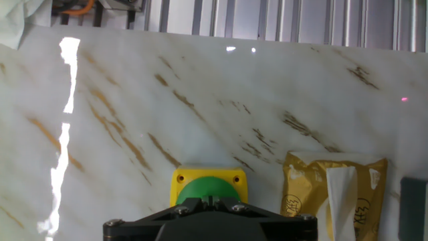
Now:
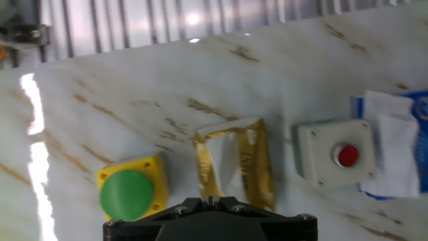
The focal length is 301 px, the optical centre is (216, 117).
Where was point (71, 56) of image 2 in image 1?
[162, 31]
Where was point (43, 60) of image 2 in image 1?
[129, 27]
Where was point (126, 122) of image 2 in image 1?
[206, 121]
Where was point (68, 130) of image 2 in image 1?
[137, 113]
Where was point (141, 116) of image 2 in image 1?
[225, 118]
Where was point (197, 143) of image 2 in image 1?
[291, 169]
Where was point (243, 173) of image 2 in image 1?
[356, 224]
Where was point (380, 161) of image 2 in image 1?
out of view
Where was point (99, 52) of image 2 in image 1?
[196, 34]
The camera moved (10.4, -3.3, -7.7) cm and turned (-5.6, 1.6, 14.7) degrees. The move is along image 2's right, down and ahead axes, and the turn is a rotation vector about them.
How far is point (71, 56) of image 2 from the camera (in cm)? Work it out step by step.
Same point in image 1: (162, 31)
Lens distortion: small
Corrected for the turn = (162, 31) rotated by (5.6, -1.6, -14.7) degrees = (127, 16)
Parallax in x = 127 - 71 = 56 px
Pixels from centre = 127 - 216 = -89 px
Depth = (focal length * move right - pixels from centre * move ahead) / parallax = (301 * 10.4 - (-89) * (-7.7)) / 56 = (3130.4 - 685.3) / 56 = 2445.1 / 56 = 43.7 cm
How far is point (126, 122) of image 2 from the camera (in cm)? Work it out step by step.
Same point in image 1: (206, 121)
Lens distortion: small
Corrected for the turn = (206, 121) rotated by (5.6, -1.6, -14.7) degrees = (195, 95)
Parallax in x = 195 - 126 = 69 px
Pixels from centre = 195 - 216 = -21 px
Depth = (focal length * move right - pixels from centre * move ahead) / parallax = (301 * 10.4 - (-21) * (-7.7)) / 69 = (3130.4 - 161.7) / 69 = 2968.7 / 69 = 43.0 cm
